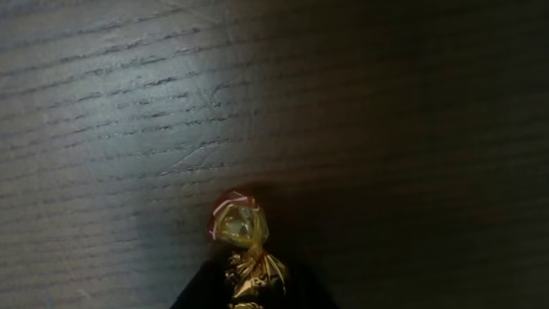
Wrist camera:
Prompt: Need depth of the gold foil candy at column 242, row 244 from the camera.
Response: 9 cm.

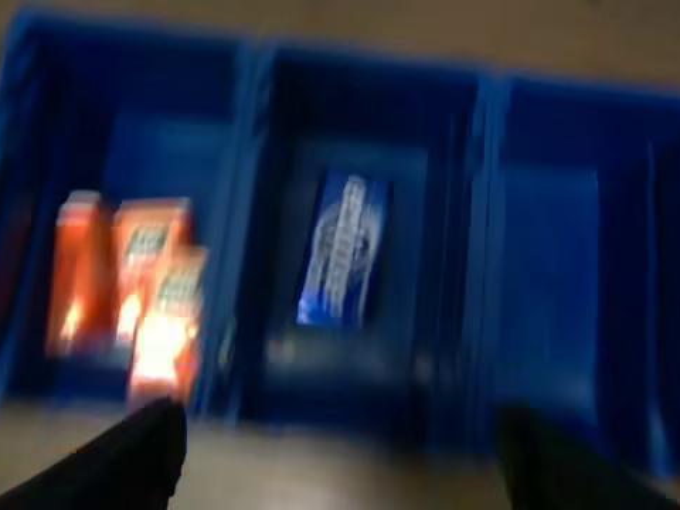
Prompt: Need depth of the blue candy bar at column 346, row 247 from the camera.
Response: 24 cm.

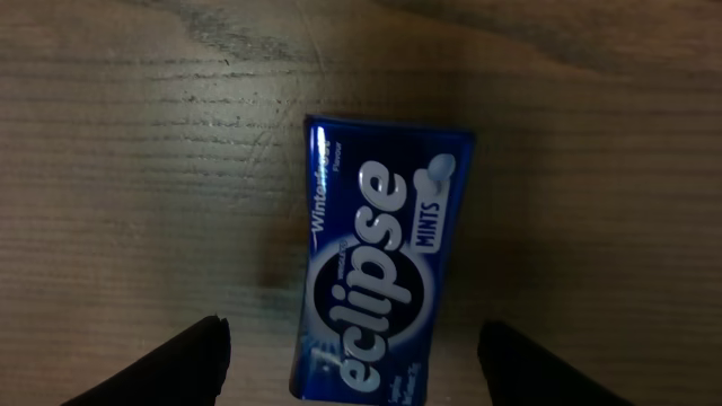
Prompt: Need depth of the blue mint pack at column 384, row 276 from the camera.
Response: 9 cm.

